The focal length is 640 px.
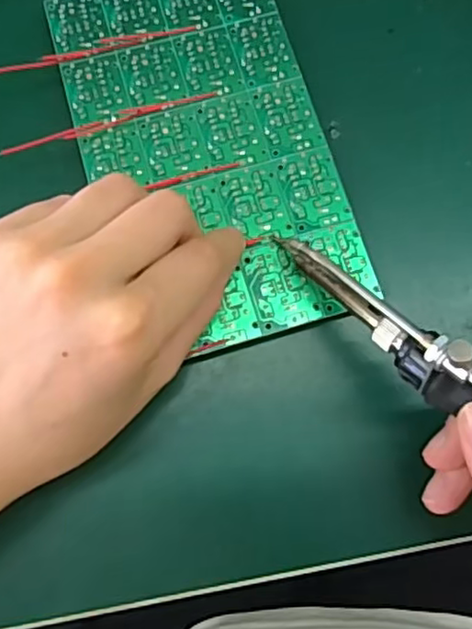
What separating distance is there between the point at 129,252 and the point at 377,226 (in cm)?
13.0

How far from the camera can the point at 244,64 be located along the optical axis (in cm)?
27.4

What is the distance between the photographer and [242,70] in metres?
0.27

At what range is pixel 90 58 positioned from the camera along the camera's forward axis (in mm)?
272

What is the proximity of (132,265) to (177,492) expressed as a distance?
0.347 feet

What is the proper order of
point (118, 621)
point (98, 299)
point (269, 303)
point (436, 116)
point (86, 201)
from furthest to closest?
1. point (118, 621)
2. point (436, 116)
3. point (269, 303)
4. point (86, 201)
5. point (98, 299)

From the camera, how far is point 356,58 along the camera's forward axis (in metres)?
0.29

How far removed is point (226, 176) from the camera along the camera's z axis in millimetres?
265

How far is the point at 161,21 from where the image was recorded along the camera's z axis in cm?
27.6

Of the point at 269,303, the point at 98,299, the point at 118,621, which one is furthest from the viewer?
the point at 118,621

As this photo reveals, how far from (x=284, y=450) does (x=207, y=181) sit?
113mm

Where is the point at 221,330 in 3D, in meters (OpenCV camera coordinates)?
(-0.006, 0.005, 0.254)

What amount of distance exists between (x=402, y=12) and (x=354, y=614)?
13.02 inches

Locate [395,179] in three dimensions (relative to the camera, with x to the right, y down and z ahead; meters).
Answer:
(0.072, -0.061, 0.283)

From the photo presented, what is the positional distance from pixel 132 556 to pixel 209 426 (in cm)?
5.5

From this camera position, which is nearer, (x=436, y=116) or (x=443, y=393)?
(x=443, y=393)

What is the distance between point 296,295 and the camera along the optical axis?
0.848ft

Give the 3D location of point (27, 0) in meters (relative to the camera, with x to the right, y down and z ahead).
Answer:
(-0.101, -0.152, 0.290)

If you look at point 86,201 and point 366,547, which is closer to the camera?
point 86,201

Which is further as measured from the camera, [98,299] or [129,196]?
[129,196]

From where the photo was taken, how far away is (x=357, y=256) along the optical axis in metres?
0.26

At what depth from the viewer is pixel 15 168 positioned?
0.28m

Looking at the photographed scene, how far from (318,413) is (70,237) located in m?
0.13
